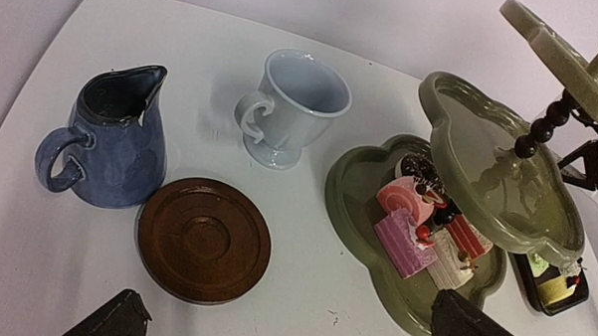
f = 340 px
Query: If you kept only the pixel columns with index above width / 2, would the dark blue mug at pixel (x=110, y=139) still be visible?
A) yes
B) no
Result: B) no
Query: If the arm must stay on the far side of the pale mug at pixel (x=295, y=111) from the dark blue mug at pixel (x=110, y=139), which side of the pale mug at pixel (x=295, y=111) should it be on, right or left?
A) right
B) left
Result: A) right
